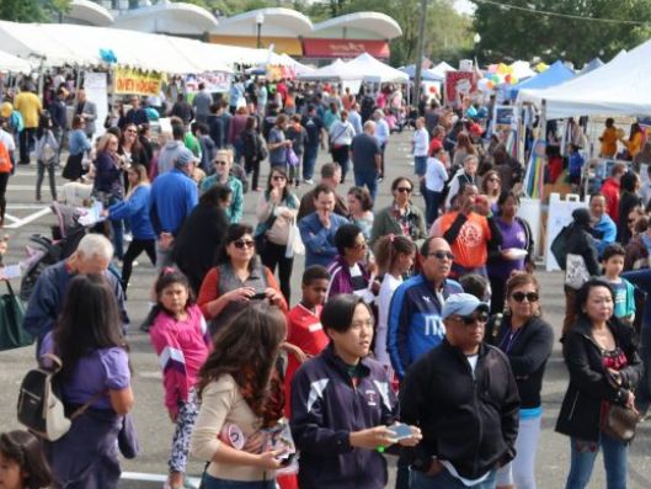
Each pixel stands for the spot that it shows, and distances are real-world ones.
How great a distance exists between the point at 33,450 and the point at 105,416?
2.31 feet

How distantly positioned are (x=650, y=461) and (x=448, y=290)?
253 centimetres

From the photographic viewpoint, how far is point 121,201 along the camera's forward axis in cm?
1337

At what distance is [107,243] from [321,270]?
1.24 m

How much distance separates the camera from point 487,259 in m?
10.3

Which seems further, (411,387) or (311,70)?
(311,70)

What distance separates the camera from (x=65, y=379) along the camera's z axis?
17.5ft

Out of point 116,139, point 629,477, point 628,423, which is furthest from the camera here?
point 116,139

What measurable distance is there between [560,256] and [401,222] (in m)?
1.45

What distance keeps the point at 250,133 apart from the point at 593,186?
6887 mm

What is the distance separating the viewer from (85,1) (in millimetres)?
76160

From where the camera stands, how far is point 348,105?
33.2 m

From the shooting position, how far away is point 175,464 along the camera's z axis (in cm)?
715

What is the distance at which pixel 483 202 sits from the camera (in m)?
10.4

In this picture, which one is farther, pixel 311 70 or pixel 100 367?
pixel 311 70

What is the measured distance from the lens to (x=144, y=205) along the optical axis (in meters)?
12.0

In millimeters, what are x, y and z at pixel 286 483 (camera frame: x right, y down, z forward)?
(-164, 996, 5040)

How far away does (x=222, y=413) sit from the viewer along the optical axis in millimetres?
4762

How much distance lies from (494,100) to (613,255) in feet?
87.3

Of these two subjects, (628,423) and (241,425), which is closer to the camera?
(241,425)

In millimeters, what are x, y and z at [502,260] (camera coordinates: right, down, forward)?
(1514, 136, 10363)

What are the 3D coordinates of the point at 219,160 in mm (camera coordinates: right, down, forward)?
(-1081, -855, 12299)

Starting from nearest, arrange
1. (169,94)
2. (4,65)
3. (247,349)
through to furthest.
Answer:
1. (247,349)
2. (4,65)
3. (169,94)
